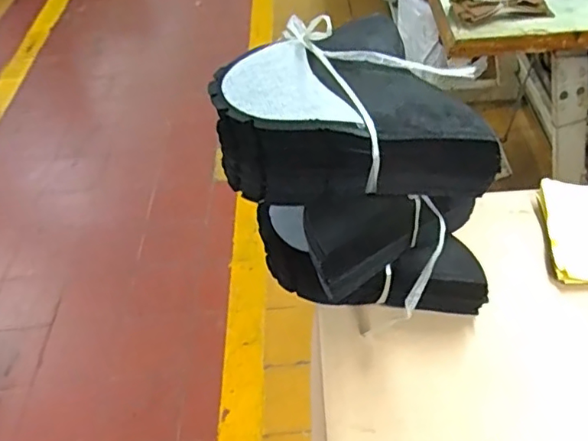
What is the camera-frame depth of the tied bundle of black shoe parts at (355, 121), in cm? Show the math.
Edge pixels: (218, 141), (492, 130)
Real size across the view ≈ 26.7 cm
Size in pixels = √((492 - 218)² + (141 - 130)²) = 274 px
Focal length ≈ 550 px
Depth = focal length · real size / size in pixels = 550 · 26.7 / 274 = 53.6 cm
